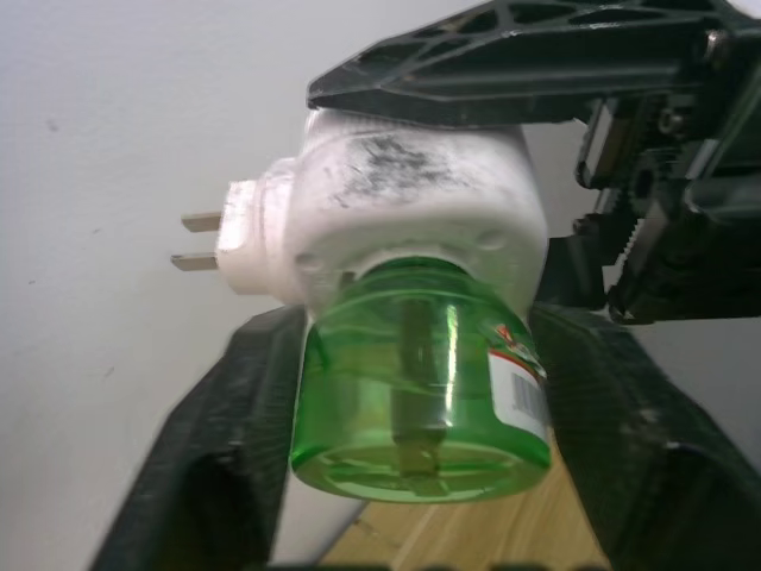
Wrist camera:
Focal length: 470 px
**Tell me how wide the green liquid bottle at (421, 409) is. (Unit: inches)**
About 1.5in.

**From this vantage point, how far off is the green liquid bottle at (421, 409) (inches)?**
It's roughly 2.6in from the lens.

